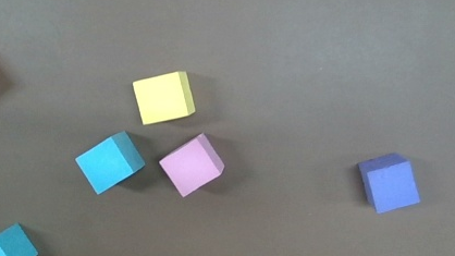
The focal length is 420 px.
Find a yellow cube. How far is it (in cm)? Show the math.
Position in the image: (164, 98)
Edges: (159, 75), (169, 120)
Size in the image = √((169 − 159)² + (120 − 75)²) = 46 px
Real size ≈ 5.9 cm
Depth = focal length × real size / size in the image = 420 × 5.9 / 46 = 53.9 cm
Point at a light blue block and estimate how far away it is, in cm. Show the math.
Position in the image: (114, 160)
Edges: (86, 176), (135, 147)
Size in the image = √((135 − 86)² + (176 − 147)²) = 57 px
Real size ≈ 7.6 cm
Depth = focal length × real size / size in the image = 420 × 7.6 / 57 = 56.0 cm
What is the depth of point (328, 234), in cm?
63.1
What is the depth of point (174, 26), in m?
0.60
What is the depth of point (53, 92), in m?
0.62
